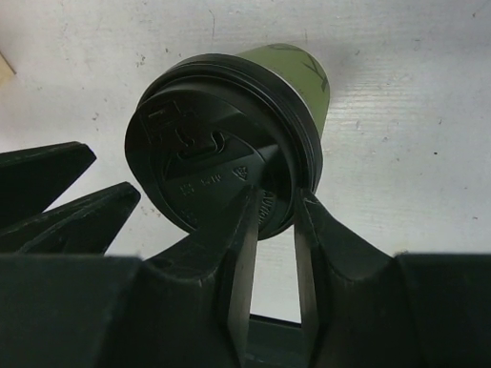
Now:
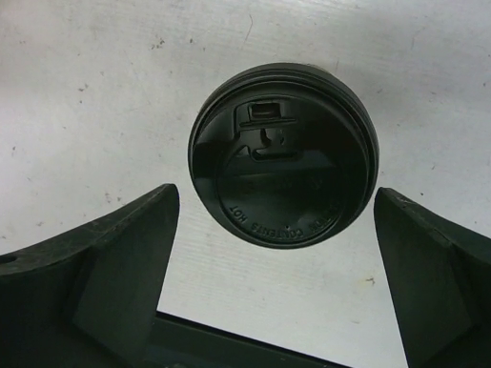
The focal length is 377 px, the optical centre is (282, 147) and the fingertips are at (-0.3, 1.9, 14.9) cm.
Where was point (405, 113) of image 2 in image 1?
[392, 70]
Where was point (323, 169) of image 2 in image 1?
[244, 156]
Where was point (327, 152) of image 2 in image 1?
[239, 138]
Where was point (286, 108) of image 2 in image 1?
[180, 104]
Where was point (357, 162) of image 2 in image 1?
[267, 143]
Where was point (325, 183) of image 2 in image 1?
[248, 170]
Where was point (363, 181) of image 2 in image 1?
[284, 161]
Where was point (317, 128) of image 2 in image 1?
[214, 116]
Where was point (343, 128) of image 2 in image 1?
[235, 111]
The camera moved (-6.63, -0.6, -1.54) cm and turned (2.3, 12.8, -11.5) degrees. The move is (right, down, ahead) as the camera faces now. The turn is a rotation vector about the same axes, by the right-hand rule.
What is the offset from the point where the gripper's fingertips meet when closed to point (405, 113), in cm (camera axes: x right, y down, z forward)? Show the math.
In image 1: (392, 70)
Lens distortion: small
Corrected for the turn = (392, 70) rotated by (-2.3, -12.8, 11.5) degrees = (316, 103)
Parallax in x = 316 - 405 = -89 px
Pixels from centre = 316 - 282 = 34 px
Depth = (focal length · move right - pixels from centre · move ahead) / parallax = (377 · (-6.63) - 34 · (-1.54)) / (-89) = (-2499.51 - (-52.36)) / (-89) = -2447.15 / (-89) = 27.5 cm
Right of the camera = (x - centre x) · depth / focal length = (405 - 282) · 27.5 / 377 = 9.0 cm
Down from the camera = (y - centre y) · depth / focal length = (113 - 147) · 27.5 / 377 = -2.5 cm
From the fingertips = (right, down, depth) - fingertips = (9.0, -2.5, 27.5) - (-0.3, 1.9, 14.9) = (9.3, -4.4, 12.6) cm
Between the fingers? no
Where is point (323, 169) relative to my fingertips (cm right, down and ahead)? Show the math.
In image 1: (244, 156)
Lens distortion: small
Corrected for the turn = (244, 156) rotated by (-2.3, -12.8, 11.5) degrees = (153, 155)
Parallax in x = 153 - 323 = -170 px
Pixels from centre = 153 - 282 = -129 px
Depth = (focal length · move right - pixels from centre · move ahead) / parallax = (377 · (-6.63) - (-129) · (-1.54)) / (-170) = (-2499.51 - 198.66) / (-170) = -2698.17 / (-170) = 15.9 cm
Right of the camera = (x - centre x) · depth / focal length = (323 - 282) · 15.9 / 377 = 1.7 cm
Down from the camera = (y - centre y) · depth / focal length = (169 - 147) · 15.9 / 377 = 0.9 cm
From the fingertips = (right, down, depth) - fingertips = (1.7, 0.9, 15.9) - (-0.3, 1.9, 14.9) = (2.0, -1.0, 1.0) cm
Between the fingers? maybe
